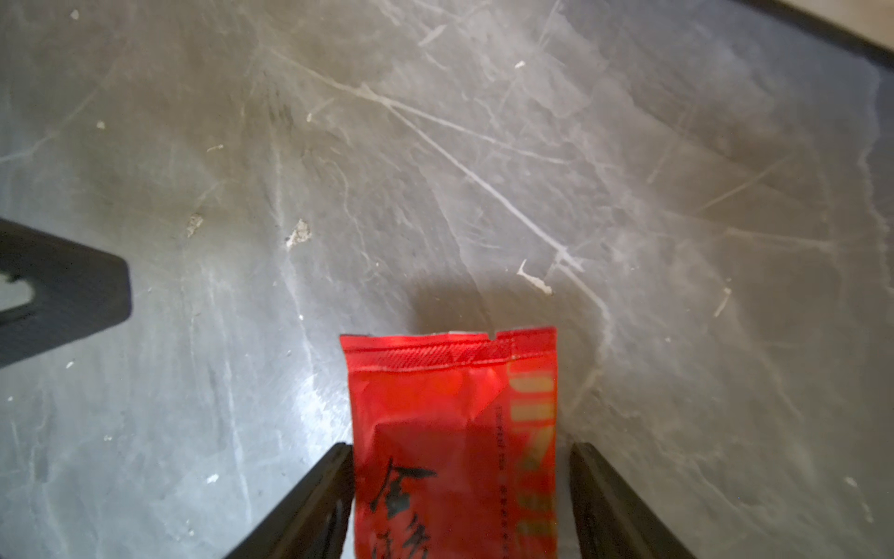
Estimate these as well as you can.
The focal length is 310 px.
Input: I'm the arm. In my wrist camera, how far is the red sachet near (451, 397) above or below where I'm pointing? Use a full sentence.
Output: Aligning the fingers with the red sachet, as seen in the wrist camera, takes a vertical move of 1.1 in up.
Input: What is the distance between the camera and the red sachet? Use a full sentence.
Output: The distance from the camera to the red sachet is 3.1 in.
